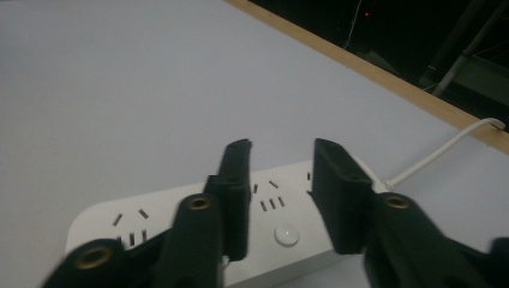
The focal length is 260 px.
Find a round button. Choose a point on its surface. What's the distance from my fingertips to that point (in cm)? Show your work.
Where the fingertips would meet: at (274, 163), depth ~ 11.2 cm
Round button: at (285, 232), depth ~ 15.2 cm
Forward = object depth - fingertip depth = 15.2 - 11.2 = 4.0 cm
Right of the fingertips ~ 0.9 cm
Down from the fingertips ~ 4.3 cm
Total distance = sqrt(forward**2 + right**2 + down**2) = sqrt(4.0**2 + 0.9**2 + 4.3**2) = 5.9 cm
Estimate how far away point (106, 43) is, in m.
0.343
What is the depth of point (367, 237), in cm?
7.3
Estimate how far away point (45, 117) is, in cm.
23.6
